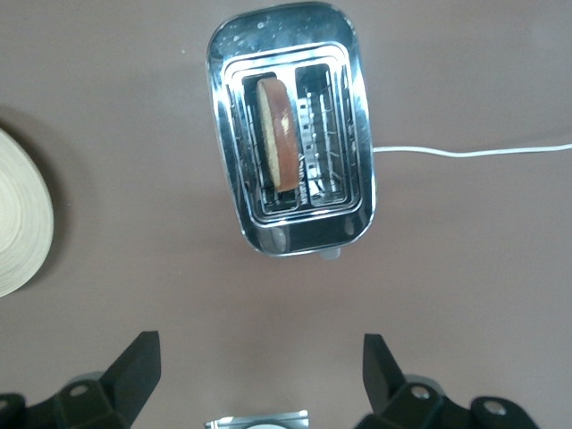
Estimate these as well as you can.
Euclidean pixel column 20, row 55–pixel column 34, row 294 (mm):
375
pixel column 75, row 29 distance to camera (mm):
480
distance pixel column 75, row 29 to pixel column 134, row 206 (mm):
262
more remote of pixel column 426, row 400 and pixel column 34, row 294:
pixel column 34, row 294
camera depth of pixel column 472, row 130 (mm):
531
